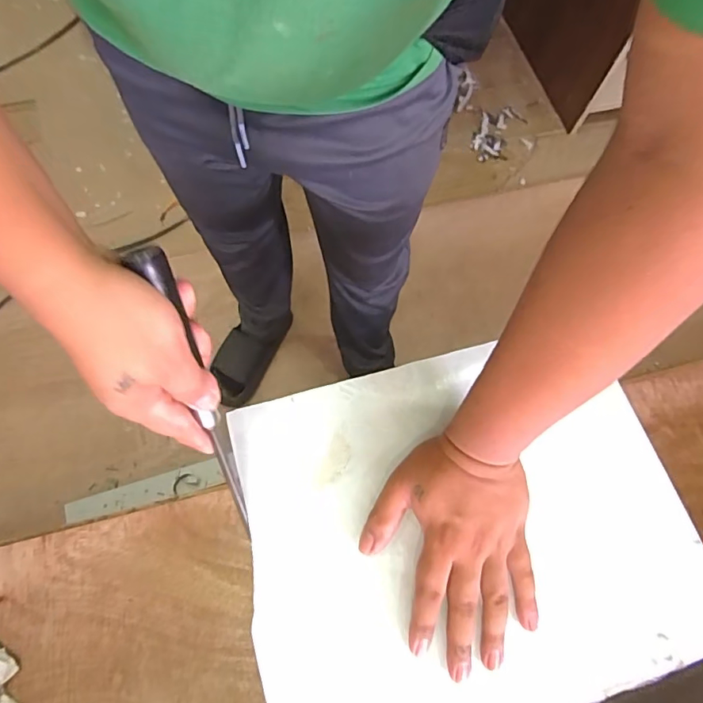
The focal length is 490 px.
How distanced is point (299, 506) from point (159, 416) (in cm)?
15.2

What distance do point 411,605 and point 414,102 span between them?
45.5 cm

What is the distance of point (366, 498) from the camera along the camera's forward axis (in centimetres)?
40.5

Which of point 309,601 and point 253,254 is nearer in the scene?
point 309,601

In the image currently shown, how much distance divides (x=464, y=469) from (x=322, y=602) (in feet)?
0.50

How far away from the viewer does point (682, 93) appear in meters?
0.19

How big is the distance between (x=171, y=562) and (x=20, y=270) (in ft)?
1.81

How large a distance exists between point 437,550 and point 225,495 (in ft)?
1.46

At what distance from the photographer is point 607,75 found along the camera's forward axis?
4.451ft

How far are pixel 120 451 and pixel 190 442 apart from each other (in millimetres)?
826

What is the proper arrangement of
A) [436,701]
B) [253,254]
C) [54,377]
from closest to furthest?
[436,701] < [253,254] < [54,377]

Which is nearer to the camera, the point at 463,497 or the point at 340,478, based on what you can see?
the point at 463,497

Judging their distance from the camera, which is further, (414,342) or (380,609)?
(414,342)

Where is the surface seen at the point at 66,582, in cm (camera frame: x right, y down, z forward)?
(-39.4, 32.1, 65.4)

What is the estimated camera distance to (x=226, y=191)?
2.100ft

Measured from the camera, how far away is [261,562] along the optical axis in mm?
379

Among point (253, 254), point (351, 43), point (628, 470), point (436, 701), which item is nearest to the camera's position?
point (351, 43)

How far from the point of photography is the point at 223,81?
13.43 inches

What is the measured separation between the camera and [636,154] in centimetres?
22.5

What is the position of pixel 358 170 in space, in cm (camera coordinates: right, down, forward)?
(0.7, -19.7, 54.3)

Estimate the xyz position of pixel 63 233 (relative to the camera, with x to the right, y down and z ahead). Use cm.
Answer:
(-15.3, -6.2, 25.7)

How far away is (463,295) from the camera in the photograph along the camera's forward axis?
1.27m

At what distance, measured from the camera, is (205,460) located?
3.387 feet
